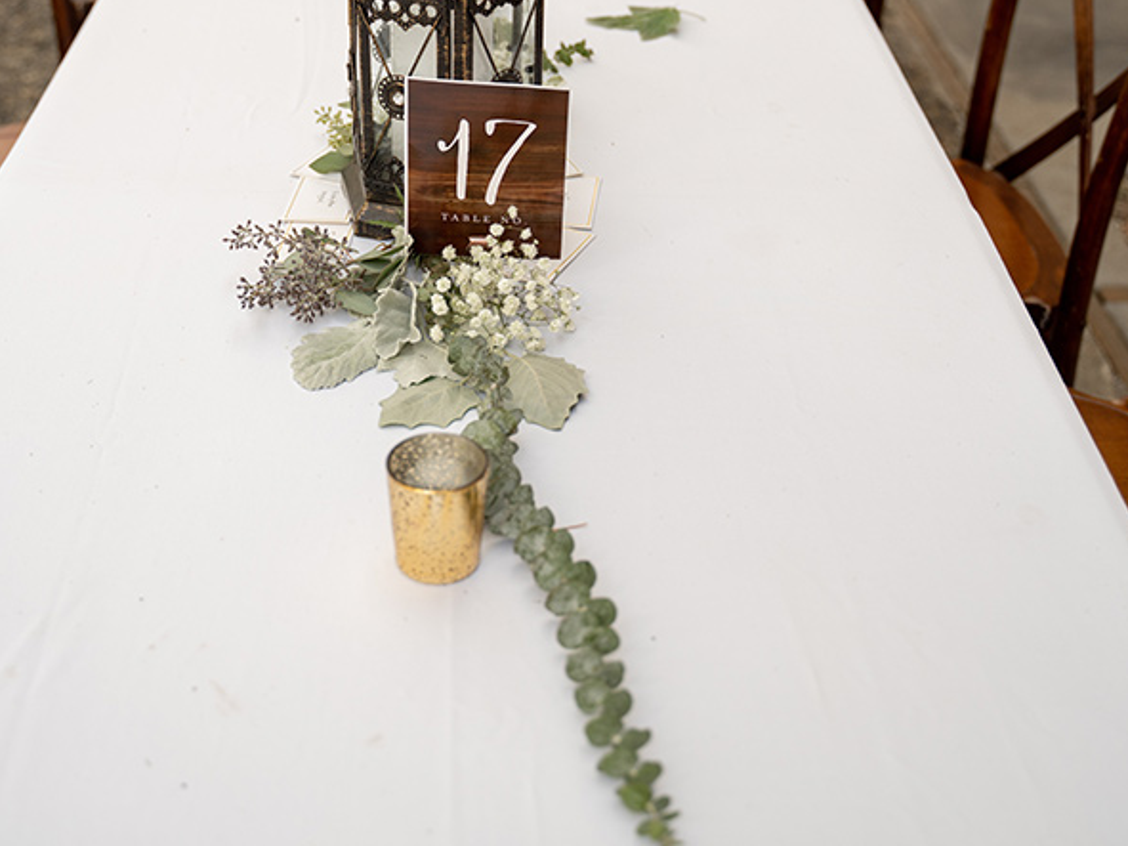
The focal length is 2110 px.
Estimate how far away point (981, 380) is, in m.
1.127
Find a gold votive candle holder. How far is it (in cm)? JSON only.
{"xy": [438, 505], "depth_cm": 98.9}
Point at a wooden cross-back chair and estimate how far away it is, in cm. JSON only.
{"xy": [1127, 90], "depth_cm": 150.1}
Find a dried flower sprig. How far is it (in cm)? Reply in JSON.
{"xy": [292, 268], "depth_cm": 116.9}
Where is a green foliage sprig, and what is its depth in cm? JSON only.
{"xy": [644, 20], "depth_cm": 148.5}
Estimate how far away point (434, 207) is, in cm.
118.0
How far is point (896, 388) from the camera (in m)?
1.125
